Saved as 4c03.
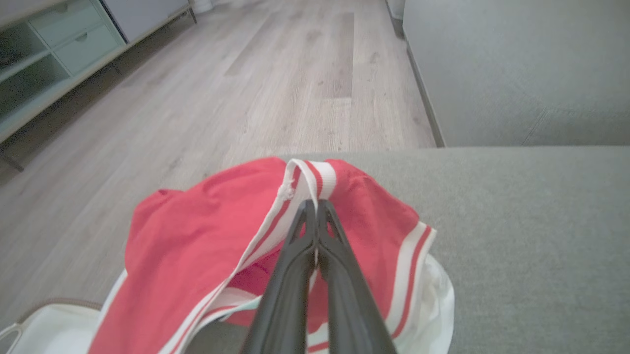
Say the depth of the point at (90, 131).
1.173 m.

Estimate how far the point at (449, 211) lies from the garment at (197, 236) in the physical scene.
0.207 m.

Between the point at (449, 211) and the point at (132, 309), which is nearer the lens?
The point at (132, 309).

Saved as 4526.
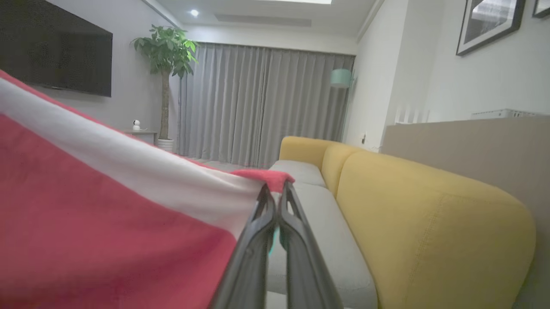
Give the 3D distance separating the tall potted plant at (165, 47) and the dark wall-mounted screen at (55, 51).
1.294 m.

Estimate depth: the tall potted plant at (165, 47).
2.815 m.

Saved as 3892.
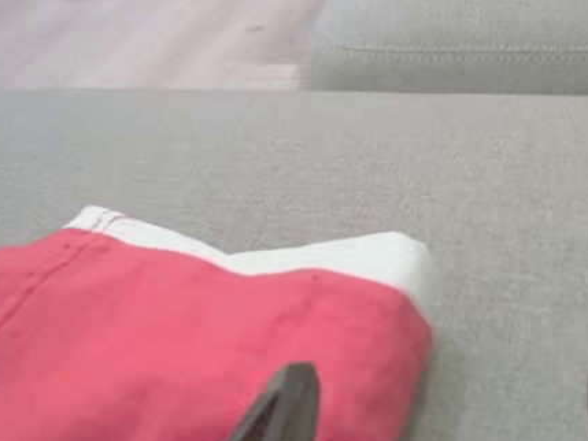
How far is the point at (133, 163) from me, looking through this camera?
0.389 m.

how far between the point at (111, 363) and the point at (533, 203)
0.185 m.

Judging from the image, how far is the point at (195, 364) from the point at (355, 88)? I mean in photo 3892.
0.412 m.

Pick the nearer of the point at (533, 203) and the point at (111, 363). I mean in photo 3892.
The point at (111, 363).

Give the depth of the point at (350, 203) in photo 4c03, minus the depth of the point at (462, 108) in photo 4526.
-1.093 m.

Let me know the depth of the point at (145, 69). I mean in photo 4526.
2.987 m.

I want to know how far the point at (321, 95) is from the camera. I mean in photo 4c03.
1.075 m.

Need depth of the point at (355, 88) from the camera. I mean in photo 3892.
0.574 m.

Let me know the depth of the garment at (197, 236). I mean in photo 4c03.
0.182 m.

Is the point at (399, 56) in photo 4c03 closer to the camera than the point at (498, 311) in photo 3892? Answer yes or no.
No.

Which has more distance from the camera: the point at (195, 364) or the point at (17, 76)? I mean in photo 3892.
The point at (17, 76).

